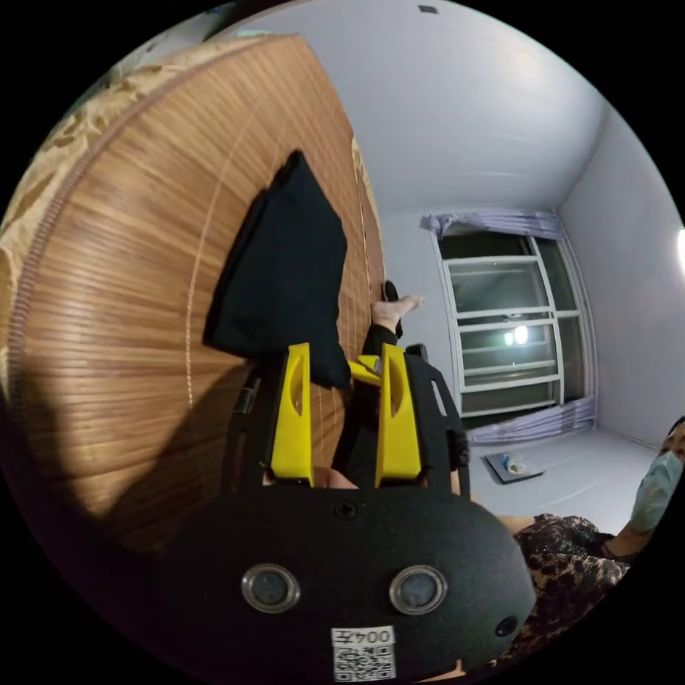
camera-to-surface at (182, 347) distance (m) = 0.119
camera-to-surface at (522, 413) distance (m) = 1.997
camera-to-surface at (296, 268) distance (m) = 0.244
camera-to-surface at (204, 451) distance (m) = 0.121
